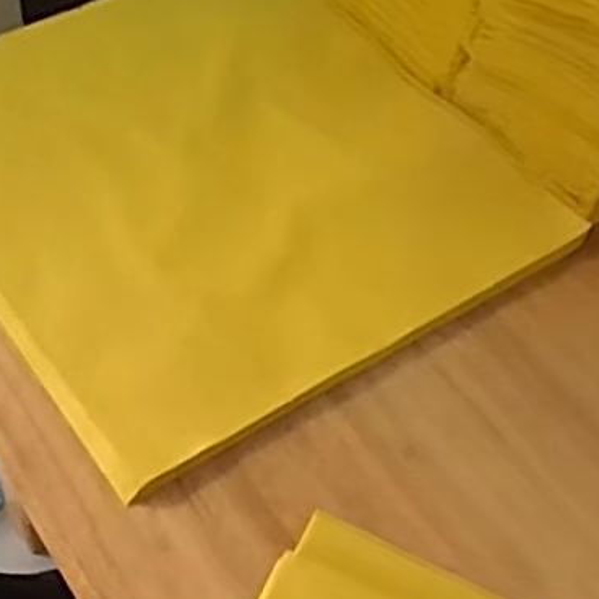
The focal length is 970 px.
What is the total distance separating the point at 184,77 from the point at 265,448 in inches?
10.19

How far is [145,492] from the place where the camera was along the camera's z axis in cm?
44.6

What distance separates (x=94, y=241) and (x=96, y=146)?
0.070 meters

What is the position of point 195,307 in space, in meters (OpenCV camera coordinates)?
(-0.055, 0.004, 0.512)

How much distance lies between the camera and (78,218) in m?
0.535

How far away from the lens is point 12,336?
48.4 centimetres

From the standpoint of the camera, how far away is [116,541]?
1.422 ft

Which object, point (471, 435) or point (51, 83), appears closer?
point (471, 435)

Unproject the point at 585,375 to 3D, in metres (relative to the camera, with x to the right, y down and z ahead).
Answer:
(0.149, 0.041, 0.524)

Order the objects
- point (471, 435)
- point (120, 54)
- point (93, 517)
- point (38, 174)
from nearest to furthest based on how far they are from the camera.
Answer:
point (93, 517), point (471, 435), point (38, 174), point (120, 54)

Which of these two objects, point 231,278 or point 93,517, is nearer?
point 93,517

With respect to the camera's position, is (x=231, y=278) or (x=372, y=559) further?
(x=231, y=278)

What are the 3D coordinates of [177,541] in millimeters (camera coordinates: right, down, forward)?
(-56, 111, 438)

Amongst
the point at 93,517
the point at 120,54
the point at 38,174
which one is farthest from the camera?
the point at 120,54

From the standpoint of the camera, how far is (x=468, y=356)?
51.7cm

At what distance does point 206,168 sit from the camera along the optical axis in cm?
57.1

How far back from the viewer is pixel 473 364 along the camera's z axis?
0.516m

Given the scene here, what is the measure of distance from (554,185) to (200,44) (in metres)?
0.236

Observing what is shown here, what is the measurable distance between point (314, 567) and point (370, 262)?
7.02 inches

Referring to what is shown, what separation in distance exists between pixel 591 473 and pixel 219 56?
338mm

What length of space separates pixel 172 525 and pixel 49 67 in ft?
1.015

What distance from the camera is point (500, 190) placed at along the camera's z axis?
57.2cm

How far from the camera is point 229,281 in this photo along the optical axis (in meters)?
0.525
